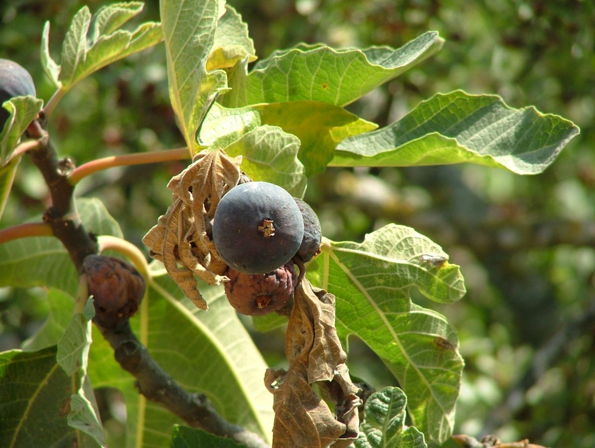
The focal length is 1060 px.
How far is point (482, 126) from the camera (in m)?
0.50
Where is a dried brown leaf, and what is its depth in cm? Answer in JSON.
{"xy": [194, 223], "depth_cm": 40.7}
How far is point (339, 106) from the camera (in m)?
0.49
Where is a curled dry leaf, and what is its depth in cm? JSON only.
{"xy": [312, 370], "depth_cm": 41.1}
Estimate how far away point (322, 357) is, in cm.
41.2
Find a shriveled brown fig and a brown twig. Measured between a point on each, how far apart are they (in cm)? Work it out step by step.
Shriveled brown fig: pixel (113, 289), depth ≈ 48.8 cm
Brown twig: pixel (124, 337), depth ≈ 49.8 cm
Difference across the image ≈ 2.3 cm
Depth difference = 49.8 - 48.8 = 1.0 cm
Total distance = sqrt(difference across the image^2 + depth difference^2) = sqrt(2.3^2 + 1.0^2) = 2.5 cm
